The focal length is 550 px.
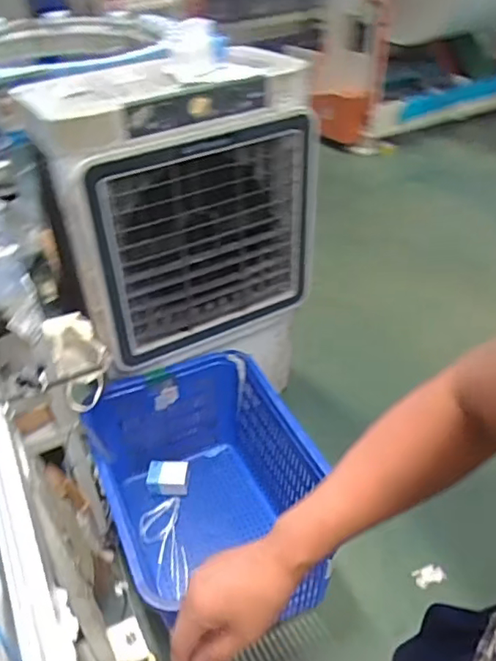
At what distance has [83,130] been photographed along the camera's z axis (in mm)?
1244

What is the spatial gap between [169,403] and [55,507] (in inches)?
31.99

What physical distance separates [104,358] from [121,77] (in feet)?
2.346

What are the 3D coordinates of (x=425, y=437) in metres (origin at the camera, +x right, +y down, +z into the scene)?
(0.137, 0.083, 0.437)

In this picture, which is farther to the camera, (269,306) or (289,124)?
(269,306)

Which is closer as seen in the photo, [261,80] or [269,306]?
[261,80]

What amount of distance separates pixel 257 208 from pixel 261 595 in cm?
127.1

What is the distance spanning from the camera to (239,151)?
144.3cm

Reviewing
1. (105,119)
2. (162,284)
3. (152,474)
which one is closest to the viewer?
(105,119)

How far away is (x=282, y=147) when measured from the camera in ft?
4.934

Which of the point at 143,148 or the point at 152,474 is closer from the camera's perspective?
the point at 143,148

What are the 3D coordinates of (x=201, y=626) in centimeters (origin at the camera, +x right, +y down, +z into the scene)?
(-3.9, 24.7, 44.6)

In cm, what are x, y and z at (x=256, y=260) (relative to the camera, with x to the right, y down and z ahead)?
(2.3, -20.7, 166.4)

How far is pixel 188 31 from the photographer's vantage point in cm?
157.0

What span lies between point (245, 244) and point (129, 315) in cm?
39.6

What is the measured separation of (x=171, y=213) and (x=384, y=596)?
45.61 inches

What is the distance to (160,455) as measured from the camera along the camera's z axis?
5.881 feet

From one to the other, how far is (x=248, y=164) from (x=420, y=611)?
1.264m

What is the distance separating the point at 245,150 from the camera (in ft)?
4.762

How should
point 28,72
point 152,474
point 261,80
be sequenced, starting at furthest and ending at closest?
point 28,72 → point 152,474 → point 261,80

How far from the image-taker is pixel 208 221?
1.526 meters

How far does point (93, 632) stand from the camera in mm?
1103

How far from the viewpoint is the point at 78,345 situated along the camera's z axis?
52.34 inches
